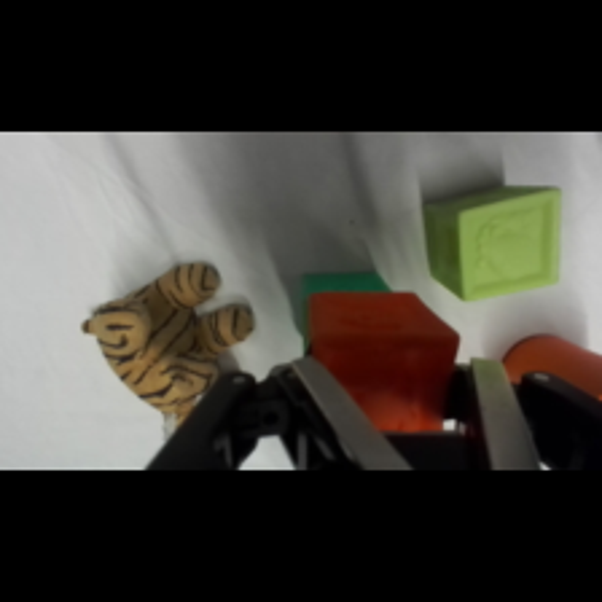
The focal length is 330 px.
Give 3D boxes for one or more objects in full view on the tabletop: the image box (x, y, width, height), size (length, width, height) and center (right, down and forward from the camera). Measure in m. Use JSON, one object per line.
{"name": "teal green block", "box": [425, 188, 137, 113], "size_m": [0.059, 0.058, 0.050], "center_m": [0.114, -0.038, 0.204]}

